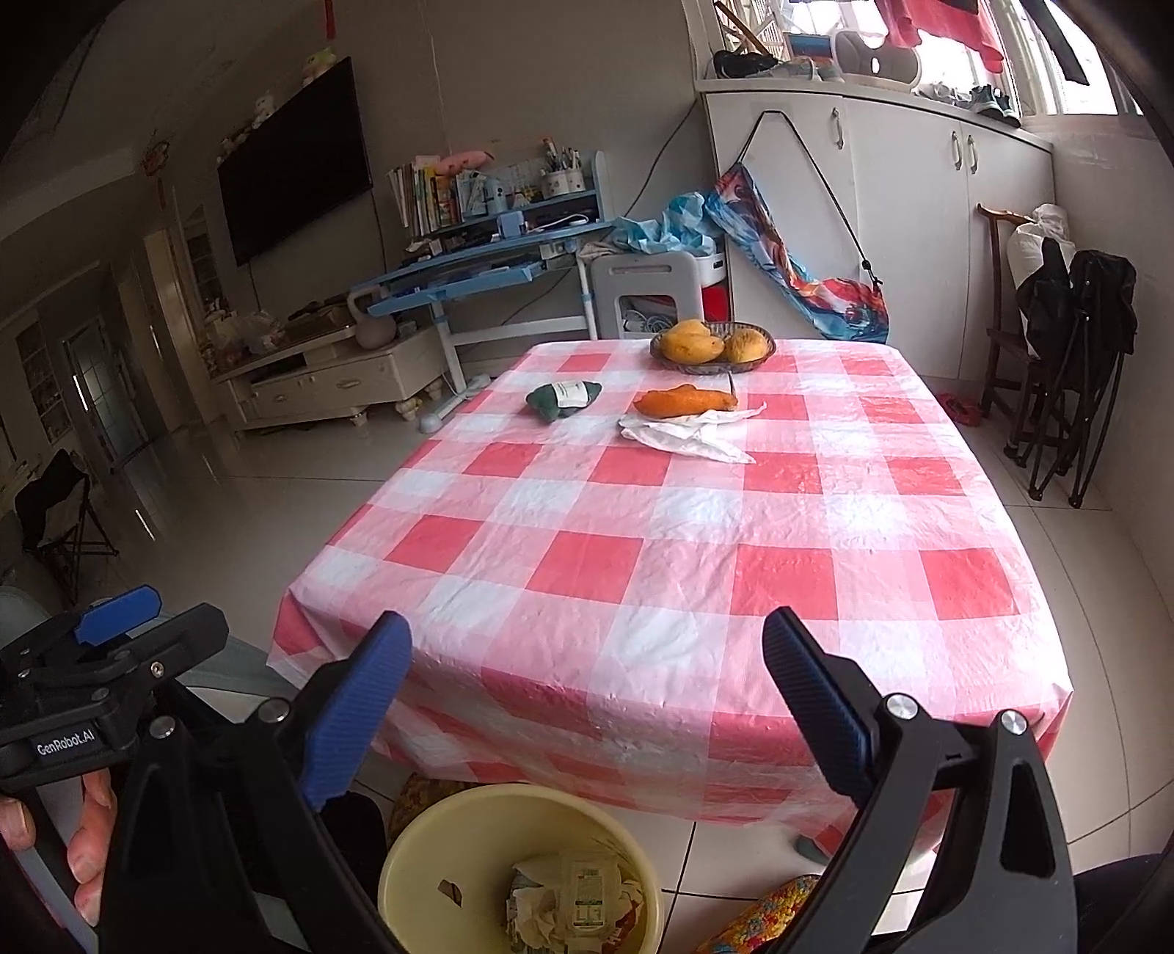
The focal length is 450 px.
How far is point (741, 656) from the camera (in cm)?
18.8
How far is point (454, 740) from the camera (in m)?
0.349
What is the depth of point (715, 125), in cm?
89.9
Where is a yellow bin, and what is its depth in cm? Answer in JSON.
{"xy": [467, 842], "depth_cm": 31.4}
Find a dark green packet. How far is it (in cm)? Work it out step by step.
Location: (560, 398)
Opposite edges: (533, 408), (600, 385)
Size in pixels = √((600 − 533)² + (408 − 385)²) = 71 px
Physical size ≈ 7.0 cm
Distance = focal length × physical size ÷ size in pixels = 450 × 7.0 ÷ 71 = 44.4 cm
